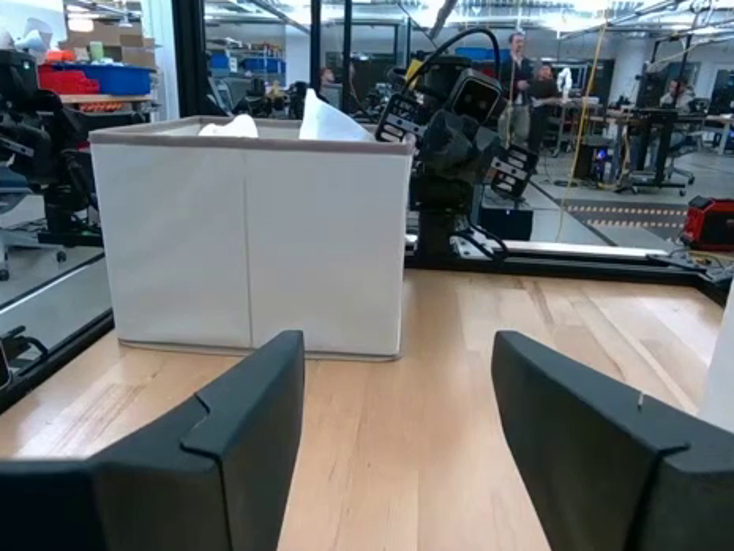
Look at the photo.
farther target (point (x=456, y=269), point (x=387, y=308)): Point (x=456, y=269)
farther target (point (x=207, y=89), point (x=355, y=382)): Point (x=207, y=89)
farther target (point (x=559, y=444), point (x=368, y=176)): Point (x=368, y=176)
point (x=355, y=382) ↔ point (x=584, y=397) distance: 0.419 m
